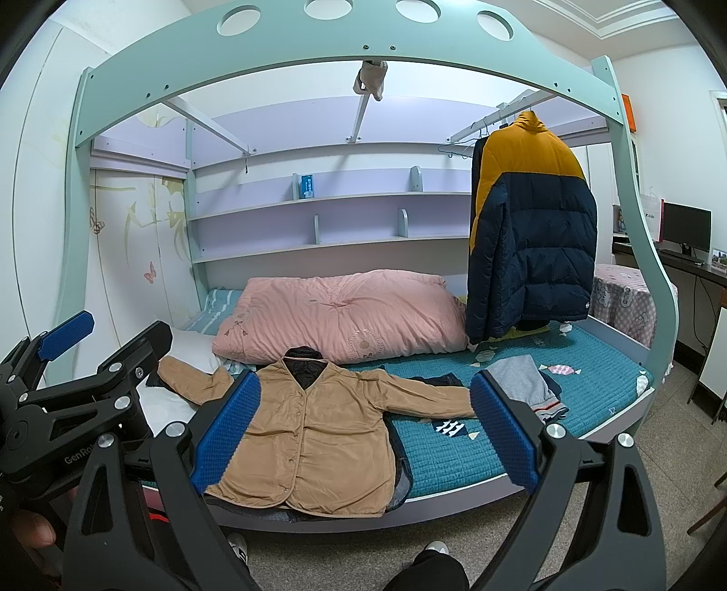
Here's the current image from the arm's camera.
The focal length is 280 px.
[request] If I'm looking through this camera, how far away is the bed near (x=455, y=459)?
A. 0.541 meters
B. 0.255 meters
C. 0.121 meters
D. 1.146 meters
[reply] A
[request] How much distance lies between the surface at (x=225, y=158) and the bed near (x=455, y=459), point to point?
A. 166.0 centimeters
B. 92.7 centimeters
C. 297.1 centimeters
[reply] A
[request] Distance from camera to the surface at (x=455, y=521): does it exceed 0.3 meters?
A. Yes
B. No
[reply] A
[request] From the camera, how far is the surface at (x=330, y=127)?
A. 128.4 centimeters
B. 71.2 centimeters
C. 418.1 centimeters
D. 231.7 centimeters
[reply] A
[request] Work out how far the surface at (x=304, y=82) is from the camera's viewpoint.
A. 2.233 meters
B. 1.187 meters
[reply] B
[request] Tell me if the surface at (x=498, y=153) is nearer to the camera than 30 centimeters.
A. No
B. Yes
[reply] A
